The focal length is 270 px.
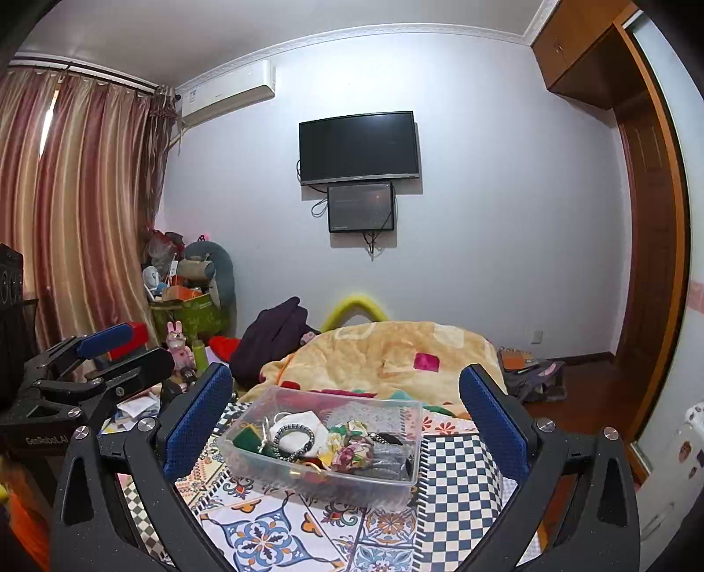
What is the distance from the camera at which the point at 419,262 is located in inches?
63.80

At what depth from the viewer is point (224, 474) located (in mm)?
315

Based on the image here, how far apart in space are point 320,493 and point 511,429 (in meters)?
0.302

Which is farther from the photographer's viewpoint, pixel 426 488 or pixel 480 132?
pixel 480 132

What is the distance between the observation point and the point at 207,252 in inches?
70.63

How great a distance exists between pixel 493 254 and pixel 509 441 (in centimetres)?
170.4

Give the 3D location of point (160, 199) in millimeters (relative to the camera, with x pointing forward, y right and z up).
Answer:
(1886, -1600, 813)

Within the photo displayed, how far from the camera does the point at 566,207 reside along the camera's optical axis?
4.269ft

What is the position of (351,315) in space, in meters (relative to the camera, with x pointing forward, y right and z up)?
(1.772, 0.052, -0.153)

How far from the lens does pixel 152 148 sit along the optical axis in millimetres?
1589

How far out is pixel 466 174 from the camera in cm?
143.4

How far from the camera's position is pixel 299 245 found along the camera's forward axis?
5.770 feet

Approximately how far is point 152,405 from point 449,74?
93.66 inches

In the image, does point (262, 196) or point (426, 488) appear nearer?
point (426, 488)

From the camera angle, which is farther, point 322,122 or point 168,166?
point 168,166

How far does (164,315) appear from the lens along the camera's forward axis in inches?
60.78

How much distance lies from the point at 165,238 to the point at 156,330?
0.716 meters

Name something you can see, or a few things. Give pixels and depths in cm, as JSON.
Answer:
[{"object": "floral scrunchie", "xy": [350, 453], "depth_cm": 25.9}]
